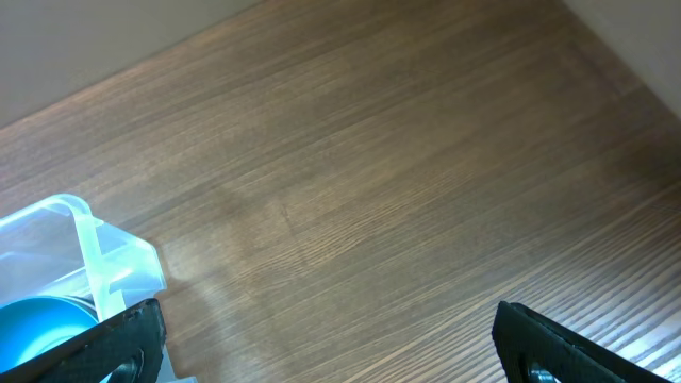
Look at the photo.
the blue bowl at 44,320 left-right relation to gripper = left
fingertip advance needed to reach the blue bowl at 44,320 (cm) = 19
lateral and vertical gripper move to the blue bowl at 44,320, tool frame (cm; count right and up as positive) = [-30, -20]
